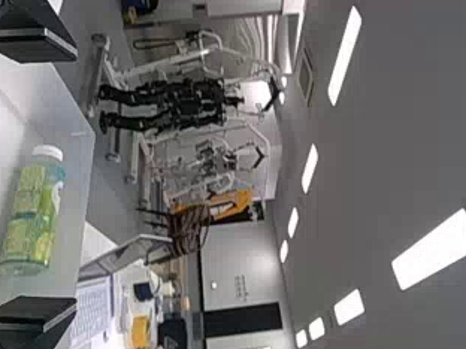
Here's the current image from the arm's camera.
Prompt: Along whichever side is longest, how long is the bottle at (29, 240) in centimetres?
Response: Roughly 18.4 cm.

